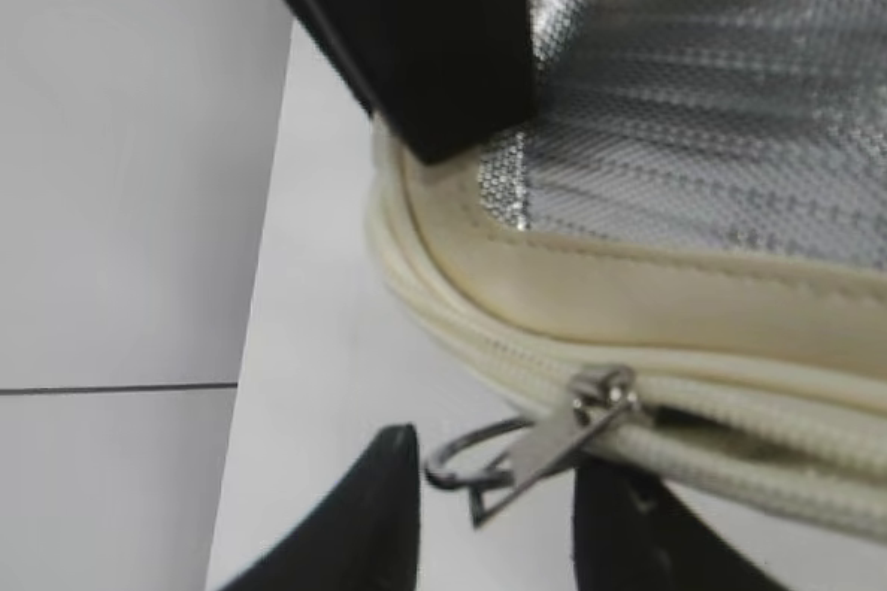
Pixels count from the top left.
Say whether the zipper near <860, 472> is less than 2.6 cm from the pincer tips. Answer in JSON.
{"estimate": false}
